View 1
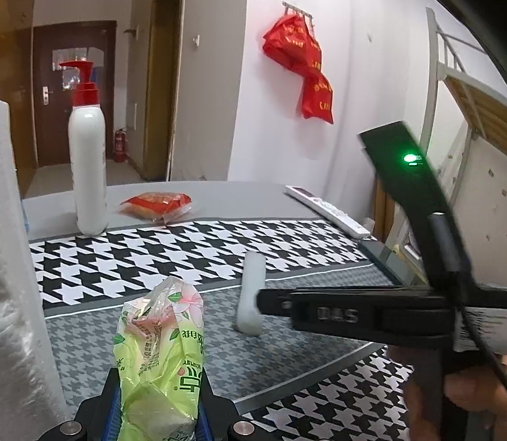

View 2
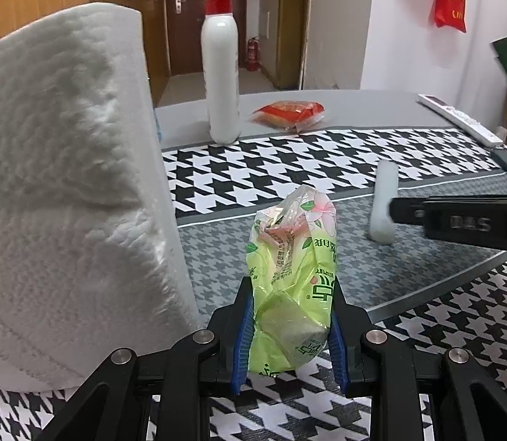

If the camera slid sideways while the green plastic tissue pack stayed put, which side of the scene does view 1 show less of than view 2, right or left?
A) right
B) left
B

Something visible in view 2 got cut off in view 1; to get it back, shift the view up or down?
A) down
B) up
A

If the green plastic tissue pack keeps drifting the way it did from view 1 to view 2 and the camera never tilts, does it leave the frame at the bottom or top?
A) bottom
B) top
B

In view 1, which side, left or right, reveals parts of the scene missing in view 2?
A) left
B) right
B

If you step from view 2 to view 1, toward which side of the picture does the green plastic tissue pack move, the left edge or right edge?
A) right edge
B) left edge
B

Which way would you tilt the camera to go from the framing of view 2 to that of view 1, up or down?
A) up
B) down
A

